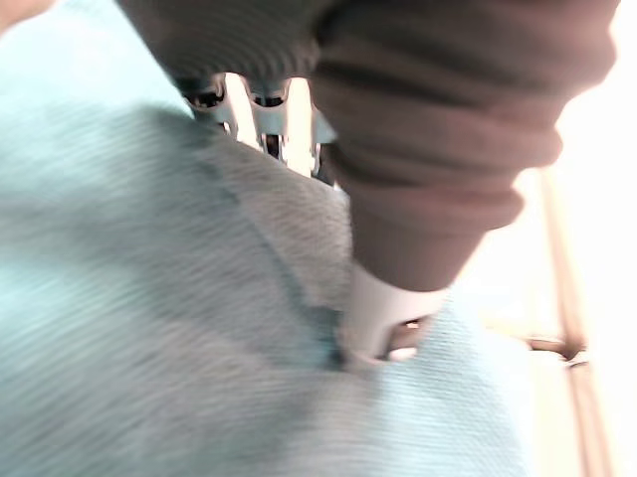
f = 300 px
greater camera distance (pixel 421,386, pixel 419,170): pixel 421,386
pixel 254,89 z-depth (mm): 115
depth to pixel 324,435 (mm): 105
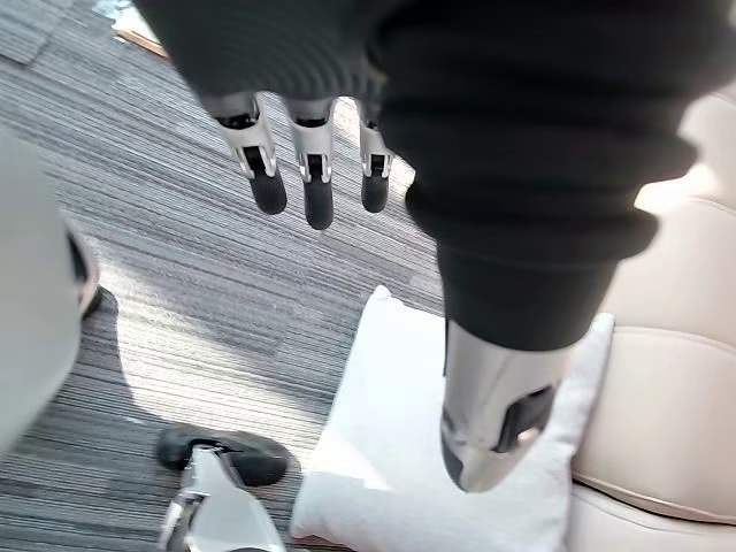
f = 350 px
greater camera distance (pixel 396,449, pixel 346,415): pixel 346,415
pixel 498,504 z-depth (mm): 403
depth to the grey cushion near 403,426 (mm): 491
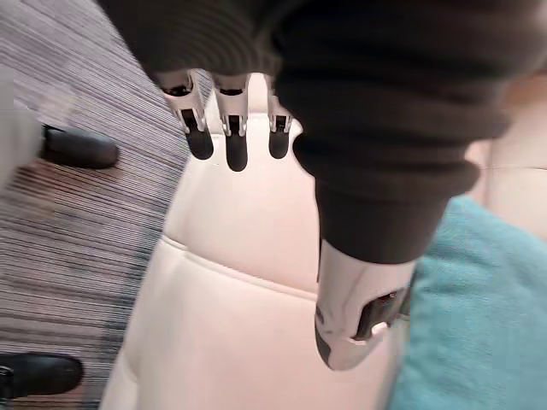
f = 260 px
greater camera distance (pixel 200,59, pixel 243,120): pixel 243,120
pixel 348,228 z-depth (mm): 68
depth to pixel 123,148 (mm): 527
